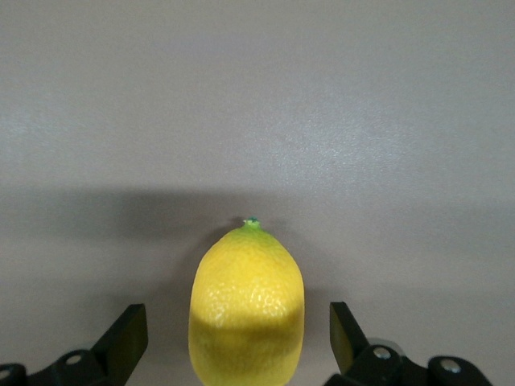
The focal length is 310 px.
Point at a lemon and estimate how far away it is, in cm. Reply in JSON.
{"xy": [245, 331], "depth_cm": 13.0}
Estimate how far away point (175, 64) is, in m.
0.183
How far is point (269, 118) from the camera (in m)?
0.185
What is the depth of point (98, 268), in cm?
19.0
